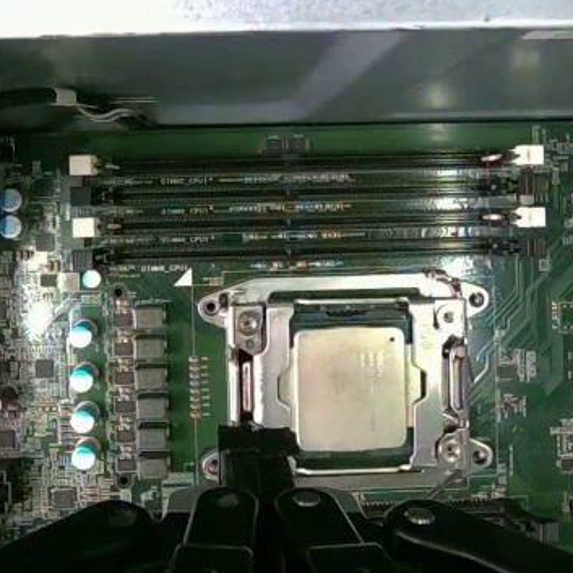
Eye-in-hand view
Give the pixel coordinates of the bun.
not in frame
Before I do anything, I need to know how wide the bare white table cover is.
not in frame
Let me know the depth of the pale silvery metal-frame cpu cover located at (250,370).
220mm
